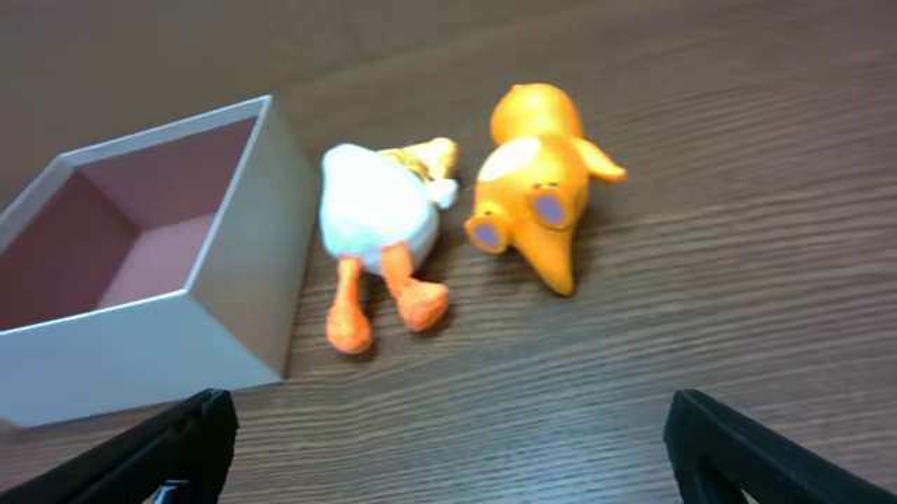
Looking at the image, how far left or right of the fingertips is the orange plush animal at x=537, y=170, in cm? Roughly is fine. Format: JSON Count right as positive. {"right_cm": 5}
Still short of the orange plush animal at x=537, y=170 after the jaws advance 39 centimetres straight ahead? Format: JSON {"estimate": false}
